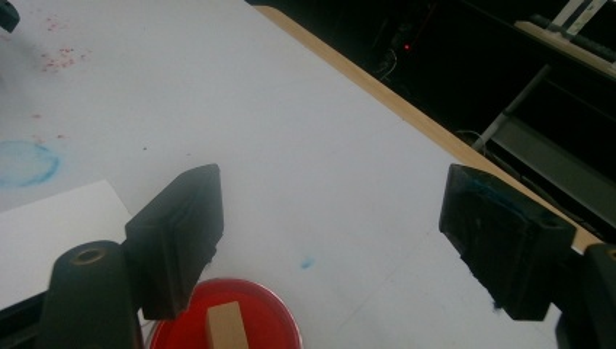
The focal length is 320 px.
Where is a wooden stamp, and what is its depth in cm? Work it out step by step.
Location: (224, 326)
Opposite edges: (207, 331), (243, 324)
Size in pixels = sqrt((243 - 207)^2 + (331 - 324)^2) = 37 px
Physical size ≈ 1.6 cm
Depth = focal length * physical size / size in pixels = 320 * 1.6 / 37 = 13.8 cm
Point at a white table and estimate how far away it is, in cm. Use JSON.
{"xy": [291, 146], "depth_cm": 31.0}
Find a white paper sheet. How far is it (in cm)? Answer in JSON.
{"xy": [50, 224], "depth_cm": 18.7}
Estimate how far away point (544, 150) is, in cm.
138.7
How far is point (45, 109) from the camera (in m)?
0.25
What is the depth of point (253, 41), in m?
0.45
